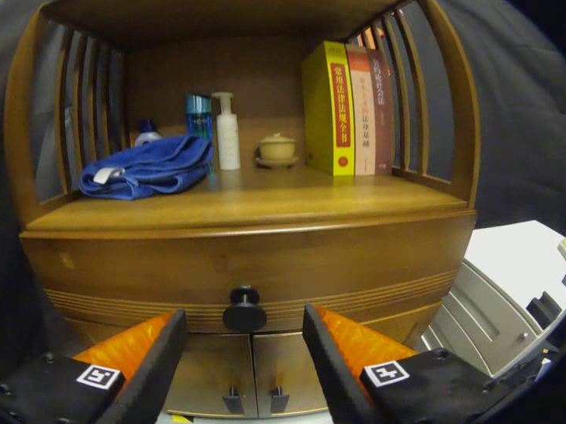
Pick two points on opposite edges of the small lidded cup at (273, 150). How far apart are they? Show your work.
True span ≈ 7.6 cm
Edges: (257, 150), (295, 150)
Span in the image = 295 - 257 = 38 px
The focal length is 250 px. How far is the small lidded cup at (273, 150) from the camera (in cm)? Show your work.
Distance from the camera = focal length × true span / span in the image = 250 × 7.6 / 38 = 50.0 cm
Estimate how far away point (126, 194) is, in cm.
31.9
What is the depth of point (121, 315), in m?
0.26
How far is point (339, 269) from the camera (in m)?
0.24
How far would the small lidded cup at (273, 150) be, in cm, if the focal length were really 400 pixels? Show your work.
Distance from the camera = focal length × true span / span in the image = 400 × 7.6 / 38 = 80.0 cm
